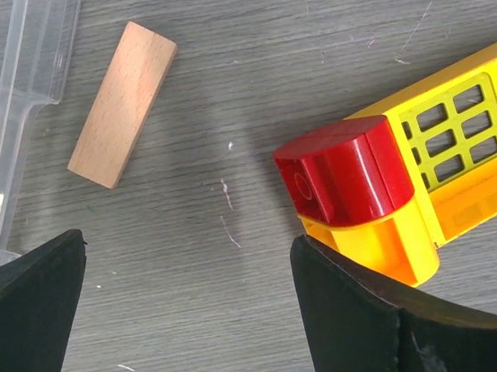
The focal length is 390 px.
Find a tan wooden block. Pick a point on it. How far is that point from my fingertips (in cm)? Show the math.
Where the fingertips would meet: at (186, 243), depth: about 14.9 cm
Tan wooden block: at (144, 53), depth: about 17.6 cm
Ahead = object depth - fingertip depth = 17.6 - 14.9 = 2.7 cm
Right of the fingertips: about -2.0 cm
Down from the fingertips: about -8.3 cm
Distance = sqrt(ahead^2 + right^2 + down^2) = sqrt(2.7^2 + (-2.0)^2 + (-8.3)^2) = 9.0 cm
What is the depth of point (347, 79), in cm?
19.4
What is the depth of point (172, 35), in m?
0.19
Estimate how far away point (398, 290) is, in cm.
8.9
